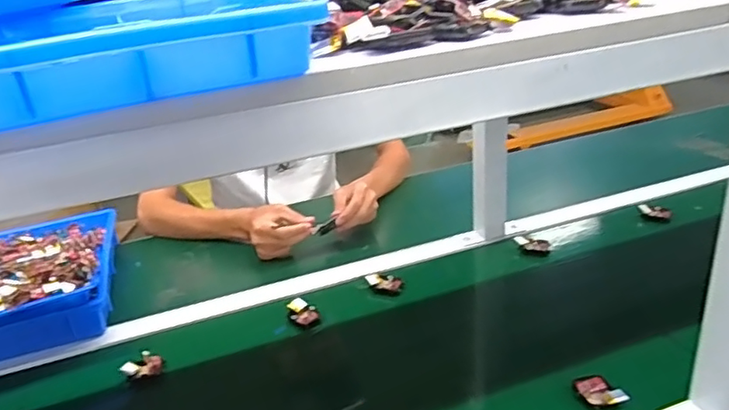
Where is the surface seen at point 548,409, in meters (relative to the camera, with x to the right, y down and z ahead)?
(0.219, 0.245, 0.708)

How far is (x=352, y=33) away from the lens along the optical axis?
0.403m

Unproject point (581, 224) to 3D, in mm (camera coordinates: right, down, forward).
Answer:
(357, 32, 975)

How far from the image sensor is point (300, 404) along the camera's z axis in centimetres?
119.3

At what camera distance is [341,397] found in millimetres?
1207

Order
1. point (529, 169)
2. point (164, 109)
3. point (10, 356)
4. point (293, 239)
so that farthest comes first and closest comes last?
point (529, 169) → point (293, 239) → point (10, 356) → point (164, 109)

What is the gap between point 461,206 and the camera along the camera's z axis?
45.13 inches

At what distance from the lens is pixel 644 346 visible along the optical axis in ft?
2.279

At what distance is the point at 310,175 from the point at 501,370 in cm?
53.9

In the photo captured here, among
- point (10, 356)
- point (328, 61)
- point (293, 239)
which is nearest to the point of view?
point (328, 61)

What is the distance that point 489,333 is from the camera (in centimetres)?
105.6

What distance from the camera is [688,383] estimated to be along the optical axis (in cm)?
62.6

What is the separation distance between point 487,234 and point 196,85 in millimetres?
693

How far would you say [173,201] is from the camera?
104.6cm

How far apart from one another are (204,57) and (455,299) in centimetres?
83.4

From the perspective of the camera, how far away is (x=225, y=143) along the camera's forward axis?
0.348 m

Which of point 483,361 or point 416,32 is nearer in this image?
point 416,32

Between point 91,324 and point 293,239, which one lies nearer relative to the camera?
point 91,324

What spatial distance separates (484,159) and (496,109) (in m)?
0.461

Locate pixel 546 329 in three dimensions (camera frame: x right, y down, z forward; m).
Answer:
(0.315, 0.216, 1.024)

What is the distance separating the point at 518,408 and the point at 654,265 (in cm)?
43.2

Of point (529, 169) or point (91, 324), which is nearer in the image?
point (91, 324)

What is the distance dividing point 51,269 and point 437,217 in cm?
70.8
